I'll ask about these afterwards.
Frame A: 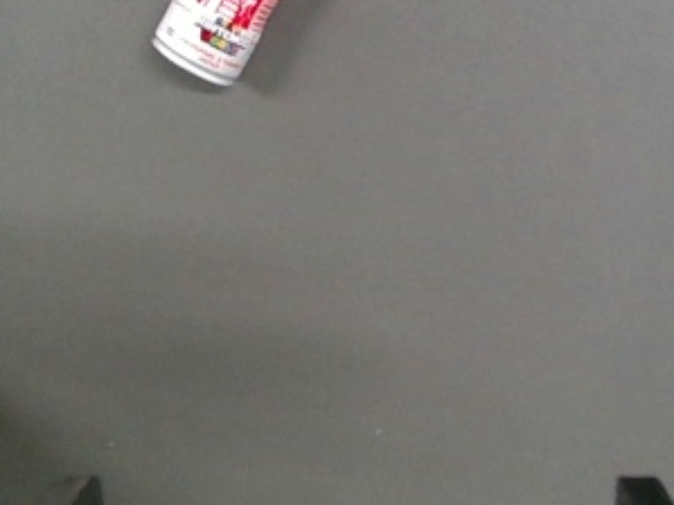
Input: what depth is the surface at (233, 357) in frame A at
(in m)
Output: ~0.576 m
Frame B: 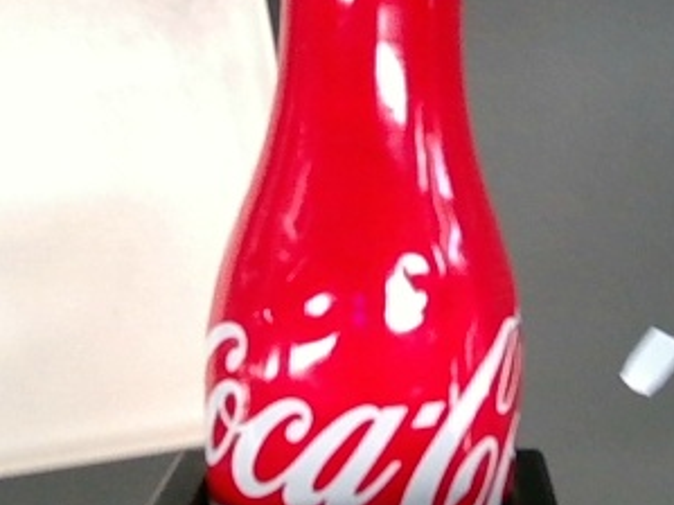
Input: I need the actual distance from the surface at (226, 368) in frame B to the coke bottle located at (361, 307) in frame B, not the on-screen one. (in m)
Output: ~0.022 m
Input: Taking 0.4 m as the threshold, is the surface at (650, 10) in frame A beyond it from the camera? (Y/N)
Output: Y
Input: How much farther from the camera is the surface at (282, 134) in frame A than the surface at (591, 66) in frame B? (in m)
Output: 0.184 m
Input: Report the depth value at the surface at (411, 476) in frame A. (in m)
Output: ~0.585 m
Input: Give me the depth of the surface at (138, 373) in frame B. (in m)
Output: ~0.390 m
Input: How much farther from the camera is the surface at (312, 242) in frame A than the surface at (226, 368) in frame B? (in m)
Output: 0.430 m
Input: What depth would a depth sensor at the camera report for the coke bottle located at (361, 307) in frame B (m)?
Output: ~0.111 m
